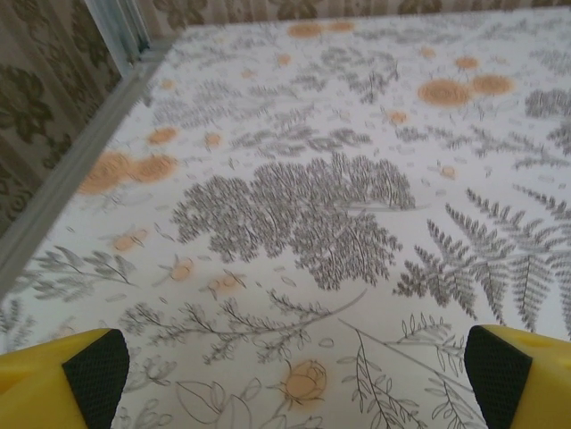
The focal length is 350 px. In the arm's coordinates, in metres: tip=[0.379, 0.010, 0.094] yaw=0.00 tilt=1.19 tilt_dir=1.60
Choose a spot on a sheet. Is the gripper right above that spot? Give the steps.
Sheet: at (322, 197)
Going straight down, the gripper lands at: (309, 412)
Offset right in the picture ≈ 0.014 m
Offset up in the picture ≈ 0.125 m
Picture right, in the arm's axes = (cos(yaw), sin(yaw)) = (cos(0.00), sin(0.00)) = (1.000, 0.000)
Picture up, in the arm's axes = (-sin(yaw), cos(yaw)) = (0.000, 1.000)
Move = offset right × picture right + offset up × picture up = 0.014 × (1.000, 0.000) + 0.125 × (0.000, 1.000) = (0.014, 0.125) m
Goal = tip + move = (0.379, 0.010) + (0.014, 0.125) = (0.393, 0.135) m
Distance to move = √(0.014² + 0.125²) = 0.126 m
Lined up (within 0.02 m)? 0.126 ≥ 0.02, so no
